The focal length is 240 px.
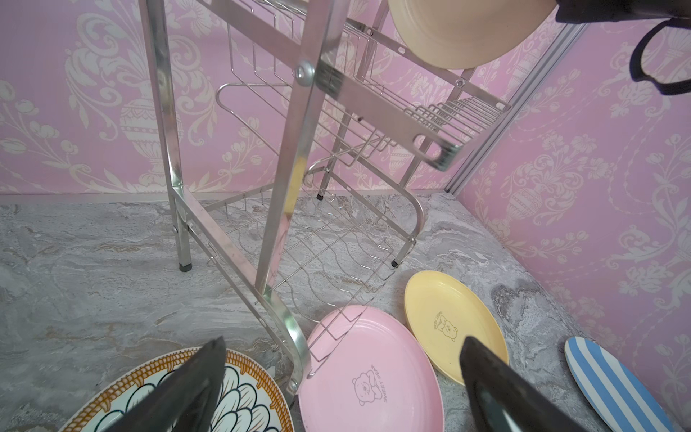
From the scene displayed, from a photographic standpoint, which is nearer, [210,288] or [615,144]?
[210,288]

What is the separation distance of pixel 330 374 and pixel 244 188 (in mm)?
385

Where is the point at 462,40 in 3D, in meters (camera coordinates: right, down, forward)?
(0.133, -0.179, 0.271)

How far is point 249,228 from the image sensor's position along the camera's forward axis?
457 millimetres

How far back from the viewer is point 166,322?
1.006 feet

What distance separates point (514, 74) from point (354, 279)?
680mm

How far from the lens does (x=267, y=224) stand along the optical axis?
171mm

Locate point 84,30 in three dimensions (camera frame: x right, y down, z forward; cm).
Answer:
(-31.5, -20.6, 29.4)

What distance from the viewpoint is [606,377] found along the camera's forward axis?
1.633 feet

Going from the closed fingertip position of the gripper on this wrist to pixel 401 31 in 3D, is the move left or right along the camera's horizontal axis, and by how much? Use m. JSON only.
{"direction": "right", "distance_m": 0.069}

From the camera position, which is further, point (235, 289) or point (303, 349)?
point (235, 289)

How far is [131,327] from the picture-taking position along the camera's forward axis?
29.1 centimetres

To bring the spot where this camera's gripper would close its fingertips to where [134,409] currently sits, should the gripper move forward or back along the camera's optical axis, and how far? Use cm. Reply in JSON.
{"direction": "back", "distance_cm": 3.3}

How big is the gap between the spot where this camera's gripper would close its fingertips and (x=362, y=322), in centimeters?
31.5

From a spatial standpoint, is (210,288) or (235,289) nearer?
(235,289)

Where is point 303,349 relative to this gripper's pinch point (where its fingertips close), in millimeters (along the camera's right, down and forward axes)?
(-34, 62, 119)

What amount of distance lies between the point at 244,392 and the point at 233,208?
301 millimetres

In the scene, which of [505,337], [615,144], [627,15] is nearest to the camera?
[627,15]

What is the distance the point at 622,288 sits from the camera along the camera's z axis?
578 millimetres

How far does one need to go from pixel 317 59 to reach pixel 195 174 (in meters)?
0.458

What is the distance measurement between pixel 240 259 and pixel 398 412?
28.8 cm

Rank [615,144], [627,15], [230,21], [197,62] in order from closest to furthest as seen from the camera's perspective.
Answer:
[230,21] → [627,15] → [197,62] → [615,144]

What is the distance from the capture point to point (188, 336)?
0.305m

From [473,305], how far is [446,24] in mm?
462

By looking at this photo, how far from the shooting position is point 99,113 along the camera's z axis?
0.350 metres

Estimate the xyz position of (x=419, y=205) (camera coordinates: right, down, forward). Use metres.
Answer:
(0.138, -0.010, 0.438)

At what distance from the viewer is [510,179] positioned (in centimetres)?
76.6
